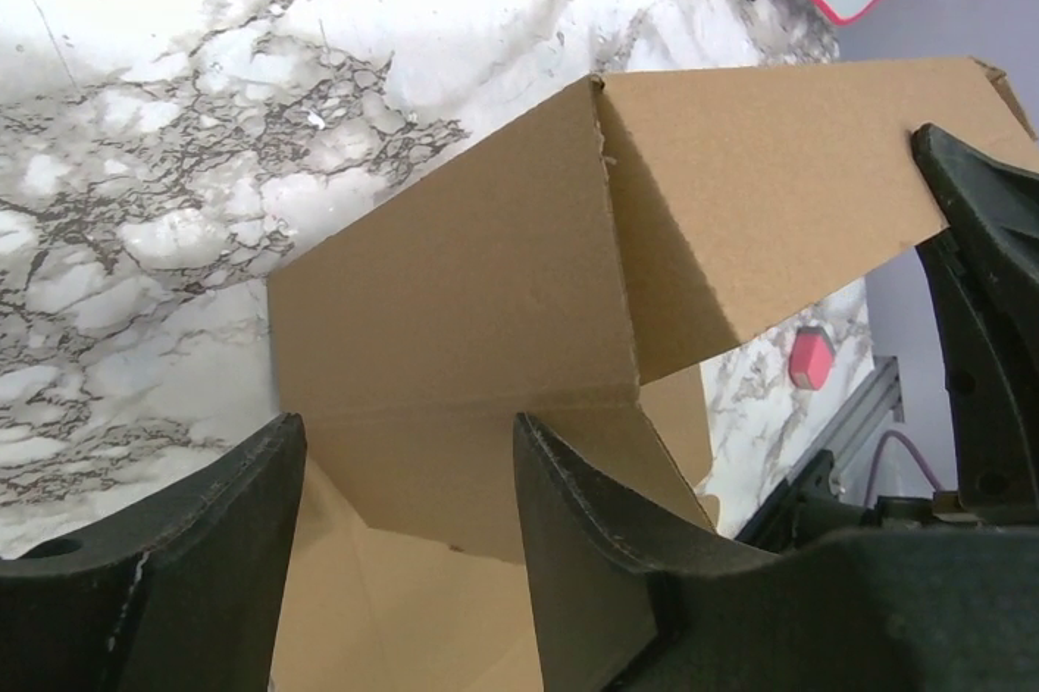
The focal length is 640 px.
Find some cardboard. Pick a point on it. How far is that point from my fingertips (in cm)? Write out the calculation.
Where the fingertips would meet: at (407, 427), depth ≈ 14.9 cm
Cardboard: at (689, 196), depth ≈ 12.8 cm
Ahead = object depth − fingertip depth = 12.8 − 14.9 = -2.1 cm
Right of the fingertips ≈ 5.8 cm
Down from the fingertips ≈ -4.9 cm
Total distance = √(ahead² + right² + down²) = √((-2.1)² + 5.8² + (-4.9)²) = 7.9 cm
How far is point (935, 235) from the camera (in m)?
0.197
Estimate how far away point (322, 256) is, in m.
0.225
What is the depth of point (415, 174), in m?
0.317
